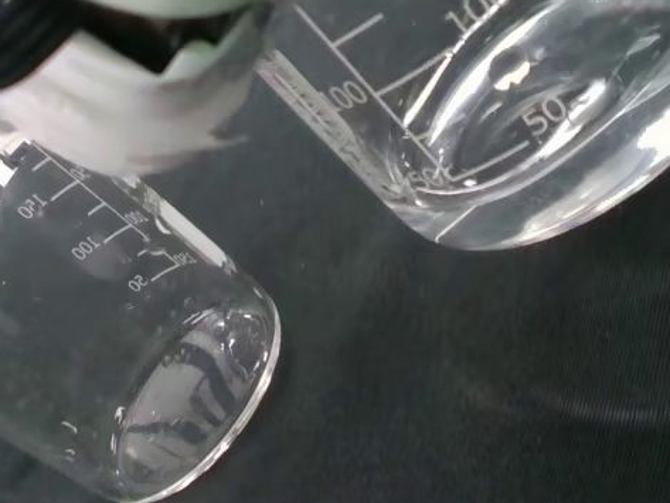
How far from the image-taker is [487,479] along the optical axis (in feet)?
0.458

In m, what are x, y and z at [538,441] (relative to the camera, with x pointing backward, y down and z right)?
(-0.138, 0.030, 0.032)

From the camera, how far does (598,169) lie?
0.461 feet

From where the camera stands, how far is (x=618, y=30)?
0.443ft

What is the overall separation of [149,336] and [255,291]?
0.099ft

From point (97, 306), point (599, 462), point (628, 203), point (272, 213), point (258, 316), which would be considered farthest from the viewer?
point (272, 213)

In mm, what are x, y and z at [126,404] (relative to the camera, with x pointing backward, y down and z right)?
(-191, 34, -46)

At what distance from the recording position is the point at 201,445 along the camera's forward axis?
192 mm

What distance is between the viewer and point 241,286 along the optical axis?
0.679 feet

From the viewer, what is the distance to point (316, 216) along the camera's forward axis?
235 millimetres

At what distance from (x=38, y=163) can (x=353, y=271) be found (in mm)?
75

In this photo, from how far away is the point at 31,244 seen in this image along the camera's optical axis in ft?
0.562

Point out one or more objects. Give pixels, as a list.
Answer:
- held beaker (109,360)

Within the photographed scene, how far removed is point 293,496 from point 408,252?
0.198ft

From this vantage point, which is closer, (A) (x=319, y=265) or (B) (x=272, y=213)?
(A) (x=319, y=265)

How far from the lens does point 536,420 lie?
0.463 feet

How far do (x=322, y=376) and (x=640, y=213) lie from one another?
0.073m

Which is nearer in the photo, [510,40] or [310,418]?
[510,40]
